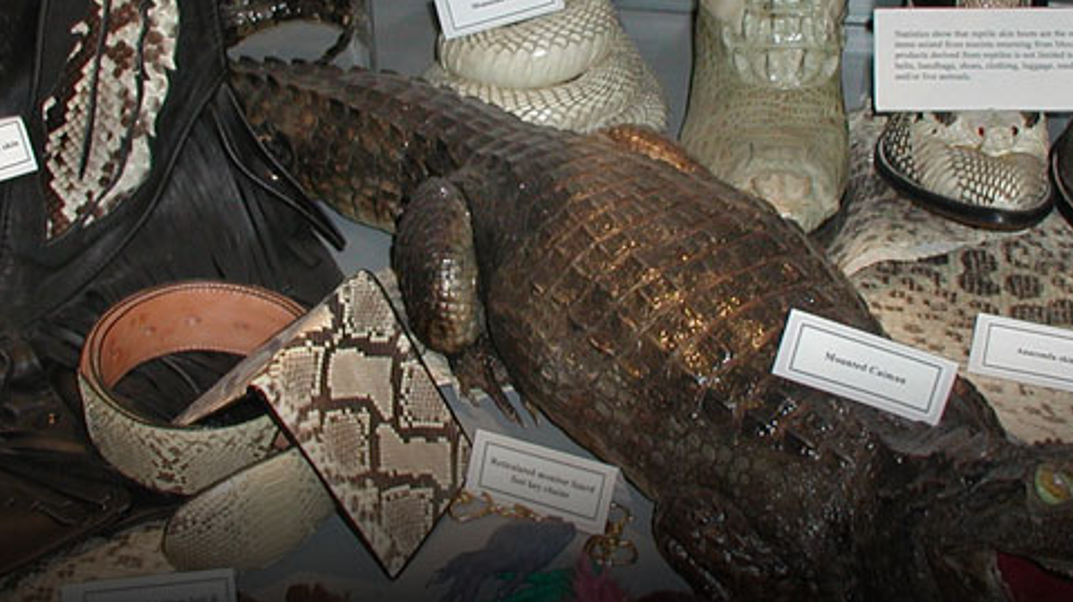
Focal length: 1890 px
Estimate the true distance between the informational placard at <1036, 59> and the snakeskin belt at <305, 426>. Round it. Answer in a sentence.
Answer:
The distance of the informational placard at <1036, 59> from the snakeskin belt at <305, 426> is about 64 cm.
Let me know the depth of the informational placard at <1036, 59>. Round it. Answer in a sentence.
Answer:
From the viewpoint of this photo, the informational placard at <1036, 59> is 144 cm away.
